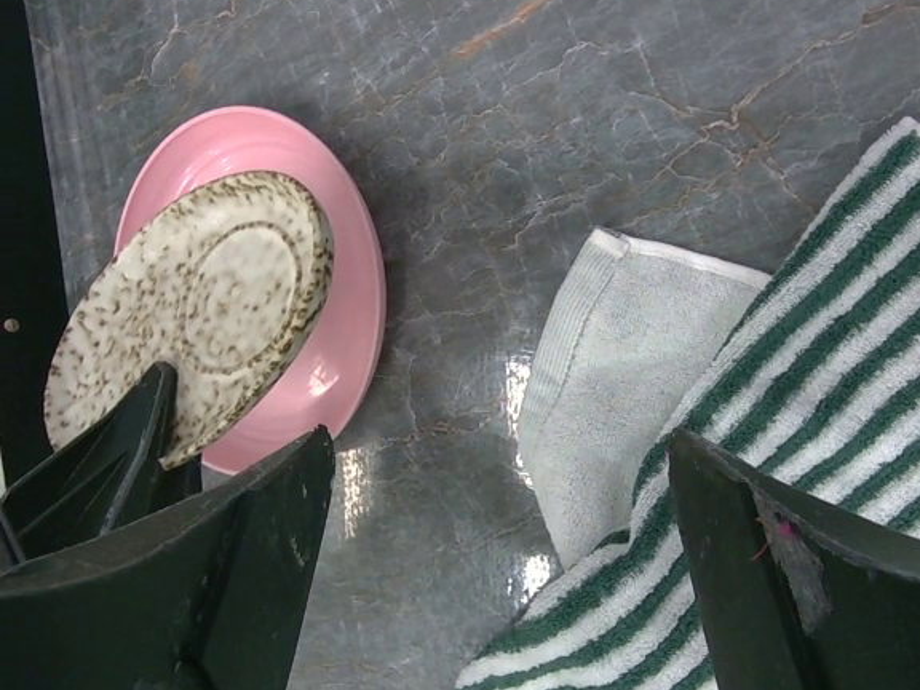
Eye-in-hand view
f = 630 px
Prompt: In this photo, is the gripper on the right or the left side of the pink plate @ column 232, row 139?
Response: Right

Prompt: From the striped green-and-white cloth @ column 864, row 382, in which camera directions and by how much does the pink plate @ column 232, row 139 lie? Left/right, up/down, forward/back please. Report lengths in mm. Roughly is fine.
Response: 282 mm left, 130 mm up, 116 mm forward

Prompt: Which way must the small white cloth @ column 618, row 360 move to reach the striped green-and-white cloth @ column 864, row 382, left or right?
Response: Right

